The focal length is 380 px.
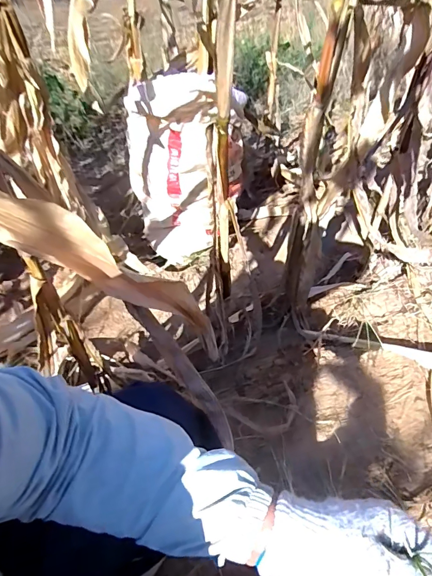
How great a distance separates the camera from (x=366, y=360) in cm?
105.8

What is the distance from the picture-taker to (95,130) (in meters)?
2.326

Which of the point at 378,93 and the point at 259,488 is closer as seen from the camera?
the point at 259,488

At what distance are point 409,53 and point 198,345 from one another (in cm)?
88.9

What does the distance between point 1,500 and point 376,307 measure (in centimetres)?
112.7

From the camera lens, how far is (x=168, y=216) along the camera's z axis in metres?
1.370

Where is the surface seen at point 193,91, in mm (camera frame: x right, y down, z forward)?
(-54, -551, 1102)

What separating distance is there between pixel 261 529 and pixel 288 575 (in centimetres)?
4.7

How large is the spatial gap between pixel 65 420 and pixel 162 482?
0.093 meters

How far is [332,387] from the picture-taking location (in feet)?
3.193

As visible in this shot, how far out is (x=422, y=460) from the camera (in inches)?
30.98

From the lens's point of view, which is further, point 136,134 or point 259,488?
point 136,134

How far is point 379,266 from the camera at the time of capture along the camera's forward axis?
1461mm

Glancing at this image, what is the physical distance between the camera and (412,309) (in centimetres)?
115.1

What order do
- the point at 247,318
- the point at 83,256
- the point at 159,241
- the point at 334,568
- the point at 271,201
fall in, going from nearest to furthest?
the point at 334,568 < the point at 83,256 < the point at 247,318 < the point at 159,241 < the point at 271,201

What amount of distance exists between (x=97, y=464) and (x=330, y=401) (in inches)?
29.94

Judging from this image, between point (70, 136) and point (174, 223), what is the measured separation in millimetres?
1423

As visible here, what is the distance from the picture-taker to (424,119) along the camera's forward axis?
92.4cm

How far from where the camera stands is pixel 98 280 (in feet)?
1.810

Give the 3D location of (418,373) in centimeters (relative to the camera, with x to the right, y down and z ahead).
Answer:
(56.4, 23.9, 98.4)

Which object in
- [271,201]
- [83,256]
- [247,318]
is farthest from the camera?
[271,201]

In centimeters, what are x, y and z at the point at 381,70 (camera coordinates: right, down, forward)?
(34.8, -45.0, 76.8)

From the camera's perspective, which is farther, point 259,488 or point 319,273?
point 319,273
